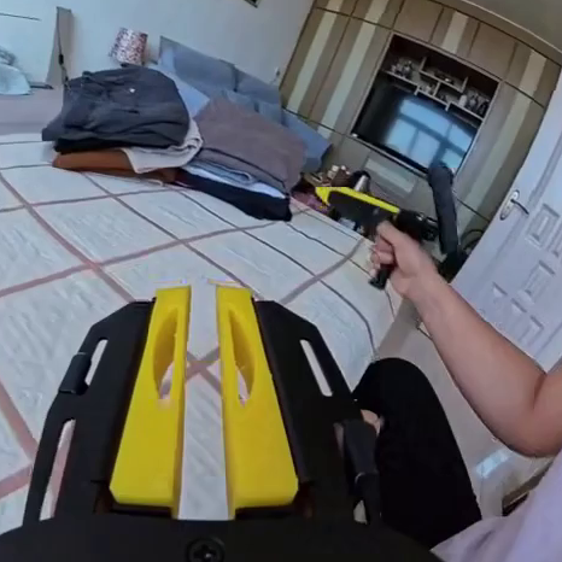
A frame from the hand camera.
**Question:** Estimate how far from the lens the surface at [310, 226] is. Round it.
**Answer:** about 3 feet

**Question:** Is it the case that the surface at [388, 463] lies farther from the camera than the surface at [262, 27]?
**Answer:** nope

**Question:** Find the distance between the surface at [312, 17] and the camera. Round it.
**Answer:** about 12 feet

**Question:** Who's farther from the camera here, the surface at [39, 34] or the surface at [392, 45]?
**Answer:** the surface at [392, 45]

